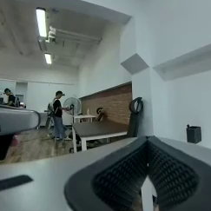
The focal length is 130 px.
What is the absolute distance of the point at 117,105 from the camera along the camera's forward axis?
2.615 meters

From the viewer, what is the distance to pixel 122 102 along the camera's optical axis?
7.853 feet

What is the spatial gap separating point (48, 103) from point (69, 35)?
4097 millimetres

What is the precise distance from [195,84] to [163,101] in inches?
16.55

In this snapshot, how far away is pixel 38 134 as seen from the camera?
531.5 cm

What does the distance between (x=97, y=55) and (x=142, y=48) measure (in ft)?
8.535

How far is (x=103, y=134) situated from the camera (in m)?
1.714

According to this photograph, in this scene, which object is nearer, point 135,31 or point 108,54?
point 135,31

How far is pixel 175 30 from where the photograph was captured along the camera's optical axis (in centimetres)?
91.7

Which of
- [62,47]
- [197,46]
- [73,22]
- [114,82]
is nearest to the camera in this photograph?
[197,46]

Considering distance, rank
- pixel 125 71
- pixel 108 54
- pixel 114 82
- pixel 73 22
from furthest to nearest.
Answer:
1. pixel 73 22
2. pixel 108 54
3. pixel 114 82
4. pixel 125 71

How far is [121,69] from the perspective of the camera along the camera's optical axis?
2174mm

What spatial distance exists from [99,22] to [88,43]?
825 millimetres

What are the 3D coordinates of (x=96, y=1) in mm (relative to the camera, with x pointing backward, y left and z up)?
(-1184, 176, 1109)

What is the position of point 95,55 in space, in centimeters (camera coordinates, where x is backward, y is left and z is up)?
(-397.3, 37.7, 153.8)

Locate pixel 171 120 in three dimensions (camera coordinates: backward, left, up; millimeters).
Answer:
(-1258, -665, -178)

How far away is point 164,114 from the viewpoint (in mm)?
1299

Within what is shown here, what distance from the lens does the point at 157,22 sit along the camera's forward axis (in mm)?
1130

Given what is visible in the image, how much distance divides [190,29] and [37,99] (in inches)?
274.62

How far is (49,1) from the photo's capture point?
3.945 feet

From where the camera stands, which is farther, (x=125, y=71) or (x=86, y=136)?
(x=125, y=71)

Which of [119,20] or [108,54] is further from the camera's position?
[108,54]

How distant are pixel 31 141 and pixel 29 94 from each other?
9.372 ft
